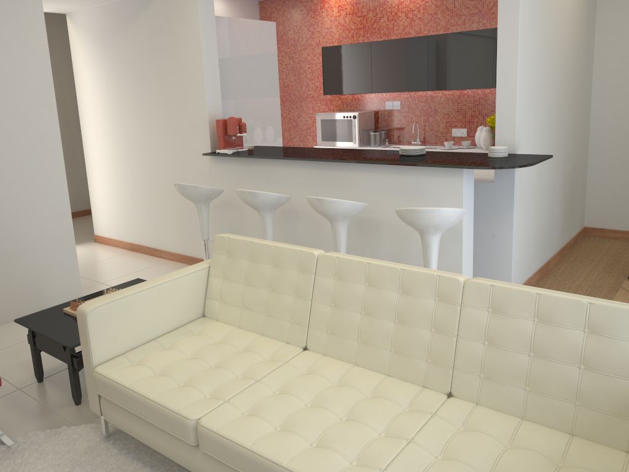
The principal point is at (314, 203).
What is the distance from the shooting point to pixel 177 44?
5255mm

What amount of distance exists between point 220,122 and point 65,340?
2524 mm

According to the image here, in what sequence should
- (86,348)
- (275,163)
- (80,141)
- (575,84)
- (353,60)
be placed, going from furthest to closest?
(80,141) > (353,60) > (575,84) > (275,163) > (86,348)

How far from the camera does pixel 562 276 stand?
16.2 feet

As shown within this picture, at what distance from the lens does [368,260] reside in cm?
262

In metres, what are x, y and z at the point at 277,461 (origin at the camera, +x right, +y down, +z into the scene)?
(-0.13, 0.92, 1.95)

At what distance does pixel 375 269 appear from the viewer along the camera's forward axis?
101 inches

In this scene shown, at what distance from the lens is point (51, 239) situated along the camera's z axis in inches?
184

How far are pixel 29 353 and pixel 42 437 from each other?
118 centimetres

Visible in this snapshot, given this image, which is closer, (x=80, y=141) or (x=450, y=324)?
(x=450, y=324)

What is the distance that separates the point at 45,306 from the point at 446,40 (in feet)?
16.8

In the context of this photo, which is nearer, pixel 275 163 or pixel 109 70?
pixel 275 163

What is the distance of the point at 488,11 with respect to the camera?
21.1 ft

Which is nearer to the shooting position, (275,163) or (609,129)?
(275,163)

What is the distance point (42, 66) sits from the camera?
447 cm

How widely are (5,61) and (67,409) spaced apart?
274cm

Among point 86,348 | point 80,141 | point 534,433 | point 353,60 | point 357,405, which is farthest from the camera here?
point 80,141

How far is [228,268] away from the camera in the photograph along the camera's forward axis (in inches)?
124

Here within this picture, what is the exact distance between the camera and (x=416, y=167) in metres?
3.92

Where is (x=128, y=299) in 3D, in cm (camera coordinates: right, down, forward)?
(-97, 50, 284)

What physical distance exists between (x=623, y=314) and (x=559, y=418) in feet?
1.50

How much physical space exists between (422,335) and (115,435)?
171cm

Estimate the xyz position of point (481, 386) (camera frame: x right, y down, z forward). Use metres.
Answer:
(0.68, 0.75, 2.22)
